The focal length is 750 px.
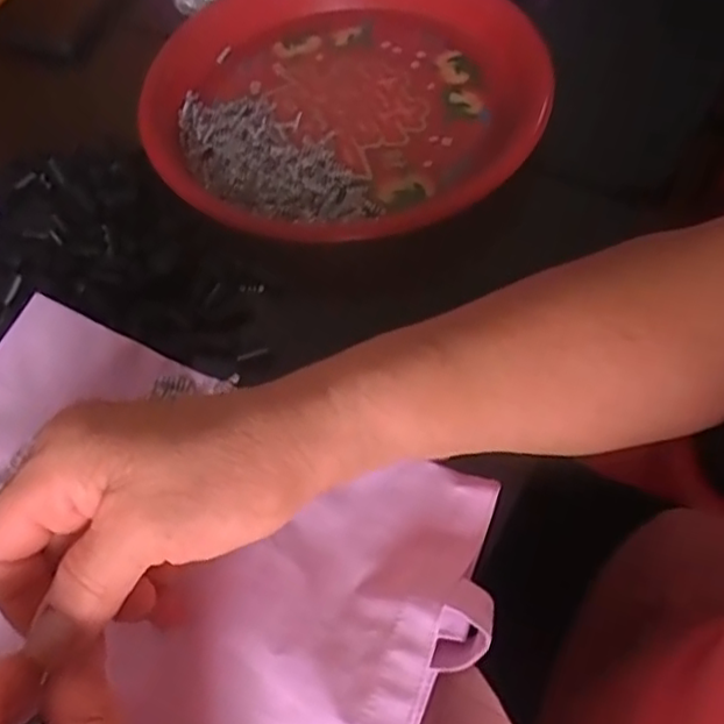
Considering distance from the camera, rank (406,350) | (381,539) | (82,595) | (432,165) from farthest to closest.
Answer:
(432,165) → (381,539) → (406,350) → (82,595)

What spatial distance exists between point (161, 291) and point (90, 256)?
4.5 centimetres

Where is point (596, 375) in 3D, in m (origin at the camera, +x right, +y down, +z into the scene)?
(0.091, 0.005, 0.295)

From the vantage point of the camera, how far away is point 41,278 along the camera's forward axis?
385 millimetres

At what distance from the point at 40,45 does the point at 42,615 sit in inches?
17.14

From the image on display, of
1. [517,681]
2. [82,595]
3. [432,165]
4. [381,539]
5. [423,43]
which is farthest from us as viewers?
[517,681]

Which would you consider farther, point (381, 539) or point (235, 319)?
point (235, 319)

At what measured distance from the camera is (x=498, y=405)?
0.280 meters

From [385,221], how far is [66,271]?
0.170m

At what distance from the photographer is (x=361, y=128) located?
0.449m

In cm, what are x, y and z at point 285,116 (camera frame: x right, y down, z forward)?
(-4.7, -15.1, 45.5)

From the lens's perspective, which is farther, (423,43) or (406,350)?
(423,43)

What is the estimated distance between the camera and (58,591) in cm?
23.9

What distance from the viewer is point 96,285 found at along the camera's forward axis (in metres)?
0.378

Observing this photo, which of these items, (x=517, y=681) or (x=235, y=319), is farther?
(x=517, y=681)

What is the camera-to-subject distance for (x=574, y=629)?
514 millimetres

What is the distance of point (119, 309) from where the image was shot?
37.4cm

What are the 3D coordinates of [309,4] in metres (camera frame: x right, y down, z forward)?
(-0.036, -0.243, 0.501)

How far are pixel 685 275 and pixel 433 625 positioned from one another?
0.571 ft

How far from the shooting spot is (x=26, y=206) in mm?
416

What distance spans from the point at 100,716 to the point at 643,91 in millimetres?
1067

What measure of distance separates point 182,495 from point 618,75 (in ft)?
3.196

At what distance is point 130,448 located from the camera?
0.222 meters
